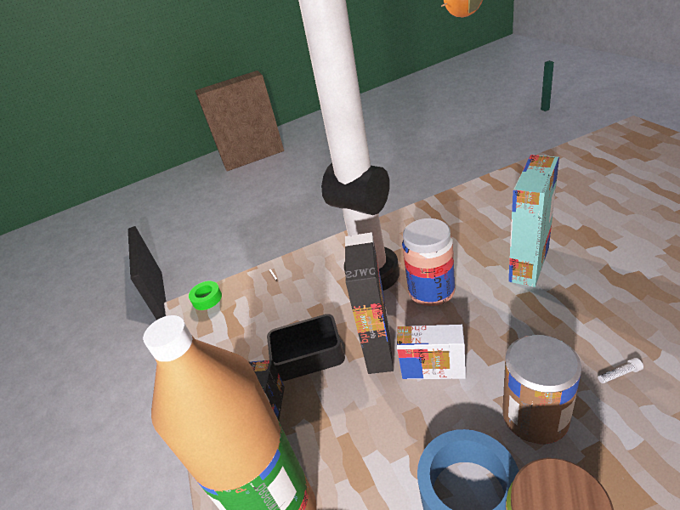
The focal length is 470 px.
Operator: When you look at this picture and think about how far things are from the camera, which would you say is nearer, the bolt at column 622, row 370 or the bottle at column 222, row 423?
Robot: the bottle
Operator: If you stretched a string from the bottle at column 222, row 423 straight to the bolt at column 622, row 370, how long would it be?
Robot: around 48.6 cm
Operator: For this image, determine the depth of the box at column 431, row 352.
Robot: around 59.4 cm
